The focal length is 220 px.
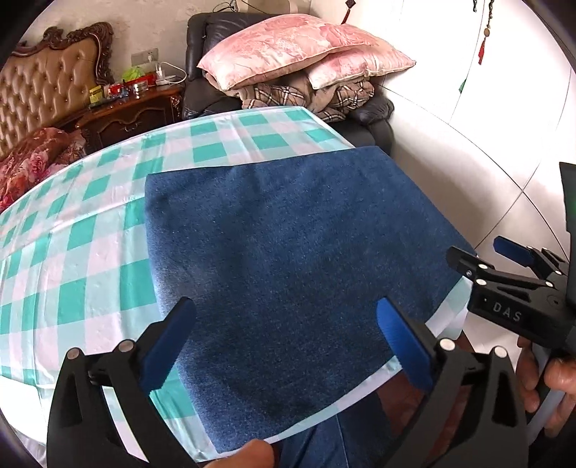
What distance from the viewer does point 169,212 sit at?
211 mm

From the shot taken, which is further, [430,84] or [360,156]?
[430,84]

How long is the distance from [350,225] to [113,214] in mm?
317

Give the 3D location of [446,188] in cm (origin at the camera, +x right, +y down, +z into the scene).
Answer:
(67.6, -20.5, 75.0)

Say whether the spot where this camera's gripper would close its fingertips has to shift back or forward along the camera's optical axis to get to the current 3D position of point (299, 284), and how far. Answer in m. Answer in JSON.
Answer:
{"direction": "forward", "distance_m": 0.049}

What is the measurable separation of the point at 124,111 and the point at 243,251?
3.463 feet

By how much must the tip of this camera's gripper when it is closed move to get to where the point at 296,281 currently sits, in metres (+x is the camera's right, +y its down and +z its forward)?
(0.008, 0.002, 0.050)

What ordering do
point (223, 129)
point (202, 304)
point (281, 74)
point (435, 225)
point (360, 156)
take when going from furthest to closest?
point (281, 74) > point (223, 129) > point (360, 156) > point (435, 225) > point (202, 304)

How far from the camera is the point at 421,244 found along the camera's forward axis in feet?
0.692

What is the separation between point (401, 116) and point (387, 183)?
0.855 metres

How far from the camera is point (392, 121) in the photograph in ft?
2.885

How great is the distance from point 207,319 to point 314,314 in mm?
81

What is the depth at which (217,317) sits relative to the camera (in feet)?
0.500

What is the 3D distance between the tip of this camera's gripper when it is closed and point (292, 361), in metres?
0.051

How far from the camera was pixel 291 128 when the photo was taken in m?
0.427

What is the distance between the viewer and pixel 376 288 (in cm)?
17.9

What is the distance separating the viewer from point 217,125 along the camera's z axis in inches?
16.63

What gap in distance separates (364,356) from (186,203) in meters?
0.222

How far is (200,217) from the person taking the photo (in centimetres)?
21.0

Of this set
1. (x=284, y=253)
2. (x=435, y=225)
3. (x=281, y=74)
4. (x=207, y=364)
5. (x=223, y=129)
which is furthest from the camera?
(x=281, y=74)

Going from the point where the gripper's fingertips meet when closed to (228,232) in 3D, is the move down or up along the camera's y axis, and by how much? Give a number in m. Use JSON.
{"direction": "up", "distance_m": 0.040}

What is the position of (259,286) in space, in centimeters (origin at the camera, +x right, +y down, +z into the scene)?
(-2.2, 4.0, 17.5)

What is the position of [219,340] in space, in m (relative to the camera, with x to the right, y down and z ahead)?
(-0.048, 0.073, 0.141)

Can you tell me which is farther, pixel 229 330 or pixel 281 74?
pixel 281 74

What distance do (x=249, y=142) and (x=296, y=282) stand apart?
0.298 metres

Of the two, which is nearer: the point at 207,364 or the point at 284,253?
the point at 207,364

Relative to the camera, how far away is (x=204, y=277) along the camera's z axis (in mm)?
173
